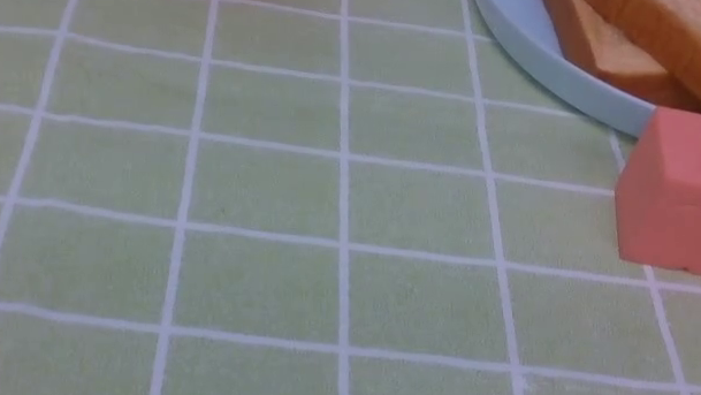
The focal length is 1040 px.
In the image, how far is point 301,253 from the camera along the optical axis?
0.298m

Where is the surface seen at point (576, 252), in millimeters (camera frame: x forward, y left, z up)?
(321, -69, -17)

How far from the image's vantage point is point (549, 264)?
0.315 m

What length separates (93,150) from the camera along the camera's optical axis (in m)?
0.313

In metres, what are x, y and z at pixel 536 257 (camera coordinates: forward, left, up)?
(0.316, -0.056, -0.018)

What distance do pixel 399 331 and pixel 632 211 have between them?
88 millimetres

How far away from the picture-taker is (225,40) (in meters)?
0.364

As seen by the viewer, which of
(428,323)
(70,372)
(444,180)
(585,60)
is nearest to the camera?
(70,372)

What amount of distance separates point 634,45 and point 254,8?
0.136 meters

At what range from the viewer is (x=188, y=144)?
1.058 feet

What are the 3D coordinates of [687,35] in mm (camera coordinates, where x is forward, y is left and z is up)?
(361, -114, 55)

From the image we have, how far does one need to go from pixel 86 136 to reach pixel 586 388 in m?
0.164

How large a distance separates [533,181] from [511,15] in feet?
0.298

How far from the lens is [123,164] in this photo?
0.311m

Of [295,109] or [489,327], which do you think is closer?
[489,327]

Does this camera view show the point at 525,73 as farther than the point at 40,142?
Yes

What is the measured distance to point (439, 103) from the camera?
362 millimetres

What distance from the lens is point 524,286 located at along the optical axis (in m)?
0.306

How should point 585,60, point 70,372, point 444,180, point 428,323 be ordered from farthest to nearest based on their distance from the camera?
point 585,60, point 444,180, point 428,323, point 70,372

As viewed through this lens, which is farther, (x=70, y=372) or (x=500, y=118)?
(x=500, y=118)

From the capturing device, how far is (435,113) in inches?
14.08

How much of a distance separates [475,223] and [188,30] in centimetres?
12.3

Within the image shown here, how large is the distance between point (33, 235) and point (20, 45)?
0.085m
